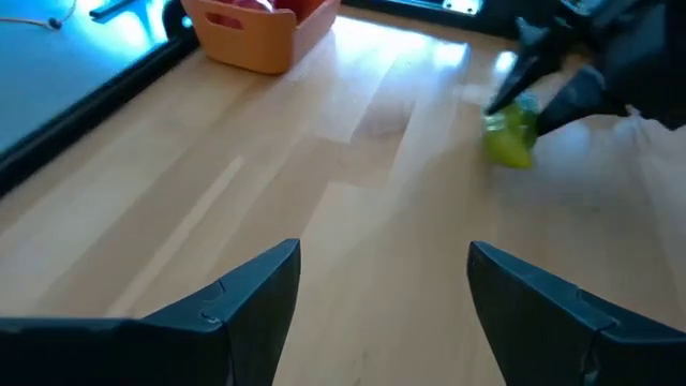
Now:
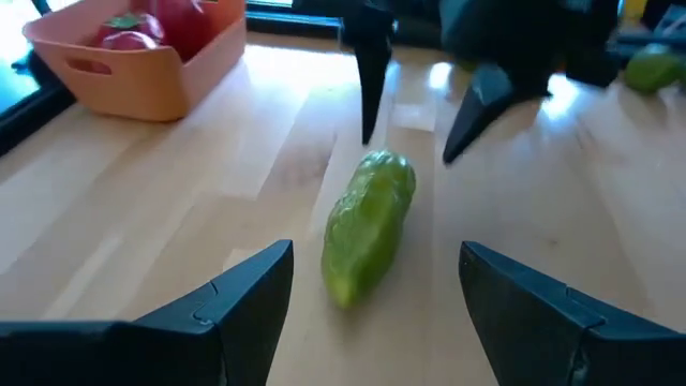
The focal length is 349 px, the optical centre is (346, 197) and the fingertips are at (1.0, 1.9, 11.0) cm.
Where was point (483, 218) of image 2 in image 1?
[531, 189]
